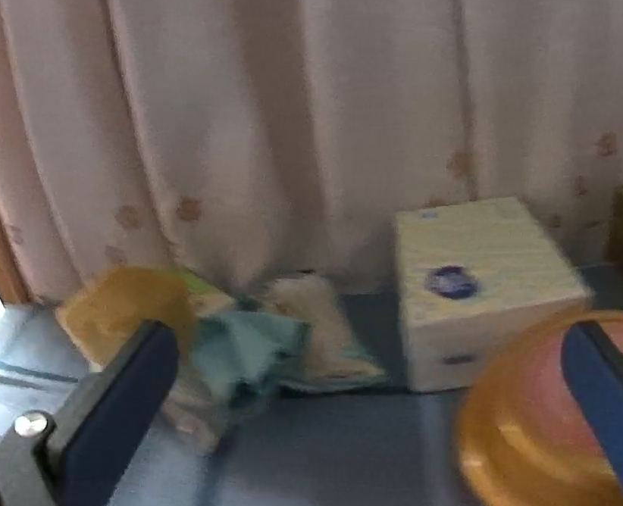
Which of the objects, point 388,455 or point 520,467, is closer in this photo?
point 520,467

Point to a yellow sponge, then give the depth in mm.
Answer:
(120,308), 229 mm

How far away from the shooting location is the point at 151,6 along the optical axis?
223 millimetres

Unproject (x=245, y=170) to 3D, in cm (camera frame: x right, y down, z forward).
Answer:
(-4.3, -5.2, 29.2)

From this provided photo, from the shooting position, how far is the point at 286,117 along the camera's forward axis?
0.277 metres

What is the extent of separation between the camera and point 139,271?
0.261 metres

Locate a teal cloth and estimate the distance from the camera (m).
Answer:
(242, 350), 0.219 m

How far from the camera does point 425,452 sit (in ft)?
0.643

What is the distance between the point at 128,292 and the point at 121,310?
0.017 metres

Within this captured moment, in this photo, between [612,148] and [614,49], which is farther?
[612,148]

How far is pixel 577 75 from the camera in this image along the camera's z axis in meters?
0.243

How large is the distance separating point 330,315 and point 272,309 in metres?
0.037

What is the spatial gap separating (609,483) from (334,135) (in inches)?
9.32

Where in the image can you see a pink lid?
[548, 390]

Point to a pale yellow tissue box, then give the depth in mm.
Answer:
[475,282], 219 mm

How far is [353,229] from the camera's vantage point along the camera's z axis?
0.317 metres

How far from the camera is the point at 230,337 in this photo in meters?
0.230

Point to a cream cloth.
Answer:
(317, 320)

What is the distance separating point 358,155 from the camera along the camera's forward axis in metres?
0.286

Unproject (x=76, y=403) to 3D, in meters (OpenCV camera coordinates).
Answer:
(-0.046, 0.030, 0.079)

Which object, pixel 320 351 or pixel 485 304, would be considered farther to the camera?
pixel 320 351
